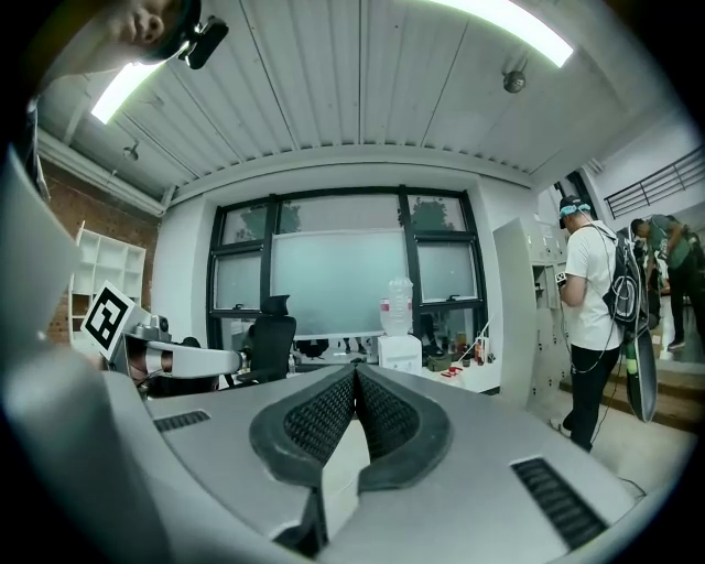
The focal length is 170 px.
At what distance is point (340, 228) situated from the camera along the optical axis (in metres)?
1.96

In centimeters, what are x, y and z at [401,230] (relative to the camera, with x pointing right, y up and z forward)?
(55.7, 65.2, 193.2)

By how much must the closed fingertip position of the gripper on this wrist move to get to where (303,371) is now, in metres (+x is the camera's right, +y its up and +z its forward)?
(-0.577, -0.927, 1.597)

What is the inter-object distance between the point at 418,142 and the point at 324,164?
44.39 inches

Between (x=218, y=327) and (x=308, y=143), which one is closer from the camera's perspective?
(x=308, y=143)

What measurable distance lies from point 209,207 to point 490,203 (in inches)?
147.55

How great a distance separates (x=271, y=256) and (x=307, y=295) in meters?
0.68

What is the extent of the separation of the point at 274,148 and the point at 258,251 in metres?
1.28

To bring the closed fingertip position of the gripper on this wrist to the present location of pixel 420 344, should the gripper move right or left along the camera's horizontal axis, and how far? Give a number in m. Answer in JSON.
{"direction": "right", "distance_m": 0.488}

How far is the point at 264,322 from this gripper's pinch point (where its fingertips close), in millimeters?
1445

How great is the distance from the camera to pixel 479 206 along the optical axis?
5.608ft

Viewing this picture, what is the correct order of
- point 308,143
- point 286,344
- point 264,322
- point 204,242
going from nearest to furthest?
point 286,344
point 264,322
point 308,143
point 204,242

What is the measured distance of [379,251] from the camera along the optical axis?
1.91m

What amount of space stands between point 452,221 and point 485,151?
3.511 feet

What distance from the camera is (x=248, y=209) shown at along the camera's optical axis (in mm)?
2032

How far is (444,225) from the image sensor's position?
1993mm

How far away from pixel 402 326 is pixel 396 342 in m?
0.13

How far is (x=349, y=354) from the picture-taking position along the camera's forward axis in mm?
1809

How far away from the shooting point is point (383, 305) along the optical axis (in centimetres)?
129.3

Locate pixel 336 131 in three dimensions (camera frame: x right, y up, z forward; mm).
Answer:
(-203, 1633, 1405)

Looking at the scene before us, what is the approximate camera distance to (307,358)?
1.82 metres

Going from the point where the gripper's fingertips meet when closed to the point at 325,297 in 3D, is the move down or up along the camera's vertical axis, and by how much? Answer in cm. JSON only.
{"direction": "down", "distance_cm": 9.9}

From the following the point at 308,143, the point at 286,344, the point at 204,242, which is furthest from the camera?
the point at 204,242

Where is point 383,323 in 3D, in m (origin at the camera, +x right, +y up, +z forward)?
(0.227, -0.312, 1.308)

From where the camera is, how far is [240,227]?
6.579 ft
